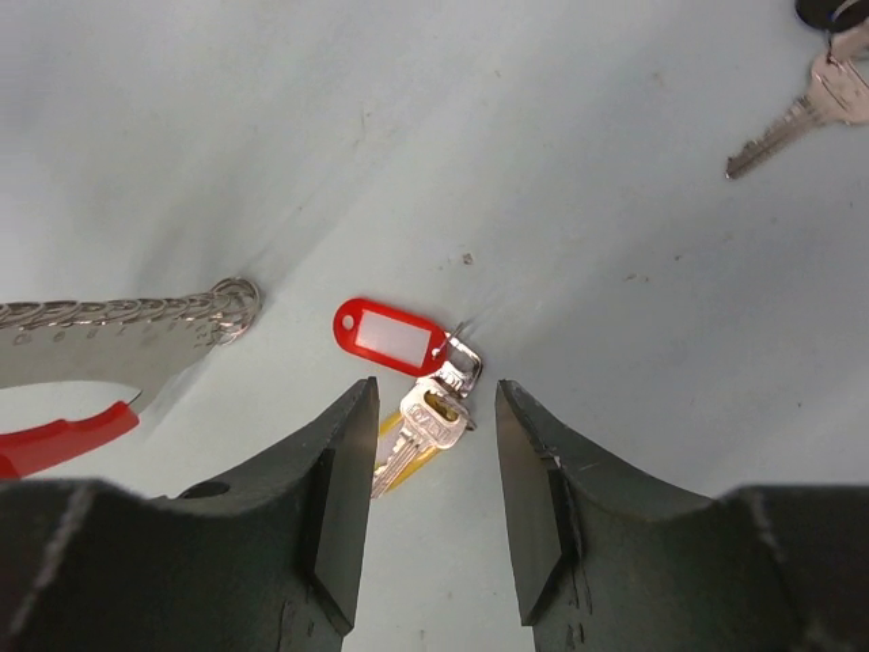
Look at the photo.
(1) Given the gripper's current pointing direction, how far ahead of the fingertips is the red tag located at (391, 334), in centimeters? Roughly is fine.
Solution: 4 cm
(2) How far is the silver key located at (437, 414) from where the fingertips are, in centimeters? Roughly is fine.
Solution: 5 cm
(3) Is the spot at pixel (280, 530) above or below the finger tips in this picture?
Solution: Below
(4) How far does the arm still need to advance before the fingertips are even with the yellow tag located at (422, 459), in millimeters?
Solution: 6 mm
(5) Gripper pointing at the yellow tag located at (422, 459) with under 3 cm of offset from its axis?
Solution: No
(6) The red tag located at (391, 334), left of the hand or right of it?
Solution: Left
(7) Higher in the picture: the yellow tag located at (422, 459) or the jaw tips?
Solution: The jaw tips
